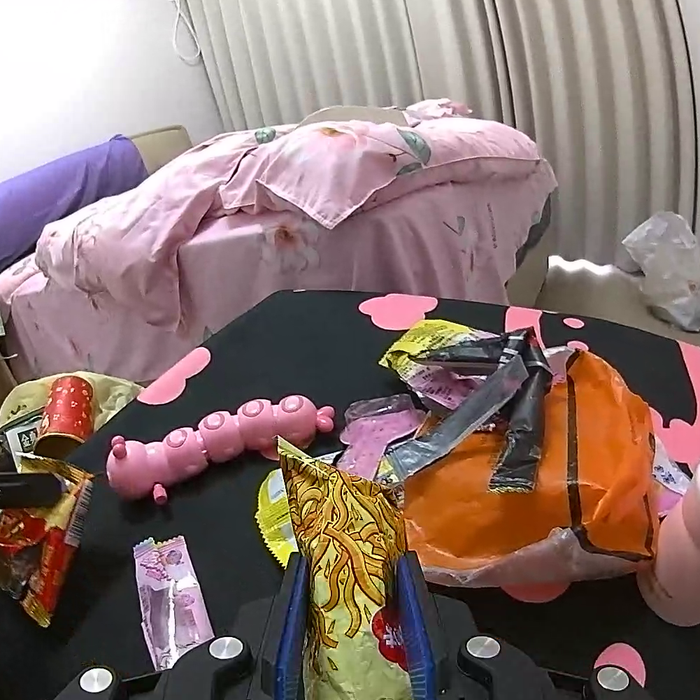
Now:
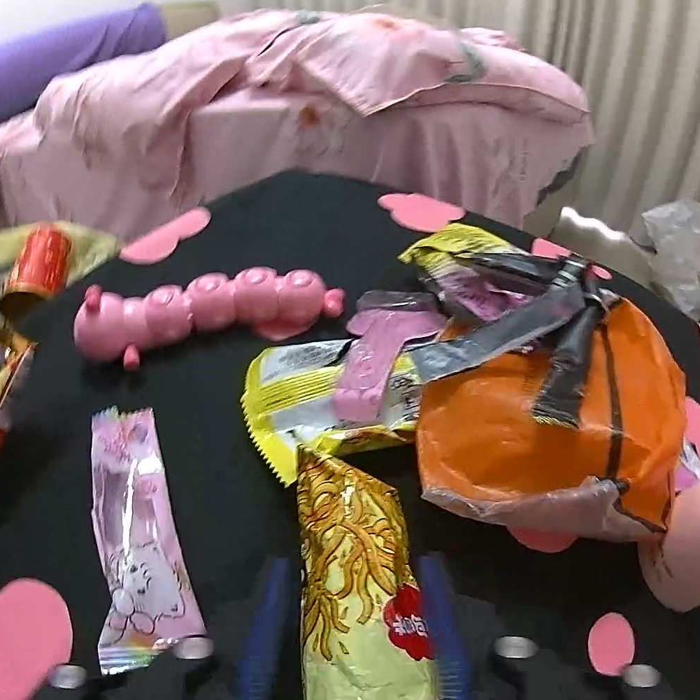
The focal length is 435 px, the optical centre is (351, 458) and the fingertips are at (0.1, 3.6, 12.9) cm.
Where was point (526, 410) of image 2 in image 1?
[487, 484]
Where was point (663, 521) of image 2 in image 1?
[647, 548]
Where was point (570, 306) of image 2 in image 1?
[517, 379]
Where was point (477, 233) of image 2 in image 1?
[440, 325]
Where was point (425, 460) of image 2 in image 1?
[413, 545]
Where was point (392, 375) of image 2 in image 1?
[378, 477]
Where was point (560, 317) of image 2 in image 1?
[510, 391]
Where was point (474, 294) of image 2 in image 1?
[440, 387]
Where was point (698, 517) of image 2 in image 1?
[680, 535]
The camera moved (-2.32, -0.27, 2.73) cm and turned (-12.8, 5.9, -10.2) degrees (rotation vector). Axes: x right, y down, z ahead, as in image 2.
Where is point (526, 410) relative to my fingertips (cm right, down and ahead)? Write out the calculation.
Same point in image 1: (487, 484)
Lens distortion: small
With the camera's turn undone = (487, 484) rotated by (12.8, -5.9, 10.2) degrees = (442, 407)
Parallax in x = 442 - 526 = -84 px
Pixels from centre = 442 - 351 = 91 px
Depth = (focal length × move right - pixels from centre × move ahead) / parallax = (435 × (-2.32) - 91 × 2.73) / (-84) = (-1009.2 - 248.43) / (-84) = -1257.63 / (-84) = 15.0 cm
Right of the camera ≈ 6.5 cm
Down from the camera ≈ -1.8 cm
From the fingertips = (right, down, depth) - fingertips = (6.5, -1.8, 15.0) - (0.1, 3.6, 12.9) = (6.4, -5.4, 2.1) cm
Between the fingers? no
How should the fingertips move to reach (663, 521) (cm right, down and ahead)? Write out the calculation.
Same point in image 1: (647, 548)
Lens distortion: too large to triangulate
Depth ≈ 14.3 cm
Right of the camera ≈ 12.8 cm
Down from the camera ≈ 2.6 cm
From the fingertips = (right, down, depth) - fingertips = (12.8, 2.6, 14.3) - (0.1, 3.6, 12.9) = (12.7, -1.0, 1.4) cm
Between the fingers? no
